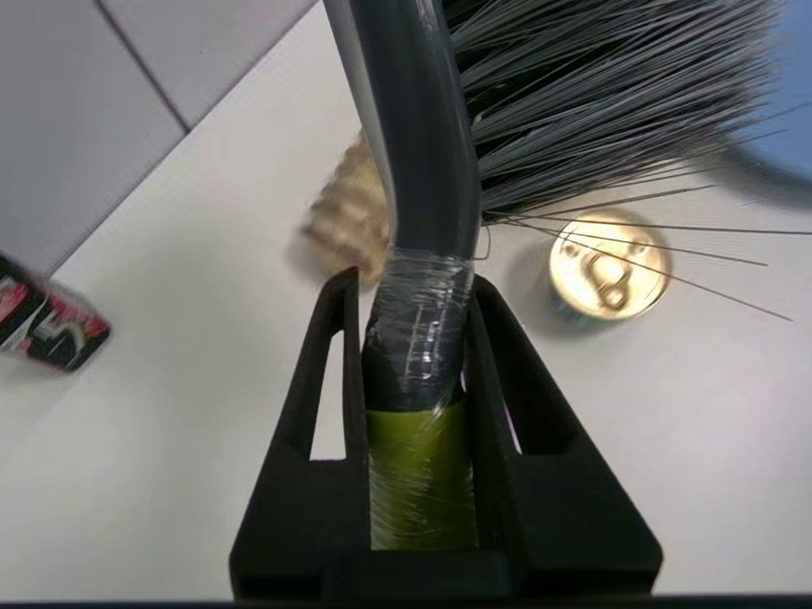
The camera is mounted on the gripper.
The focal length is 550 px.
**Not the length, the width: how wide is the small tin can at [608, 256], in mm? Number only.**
67

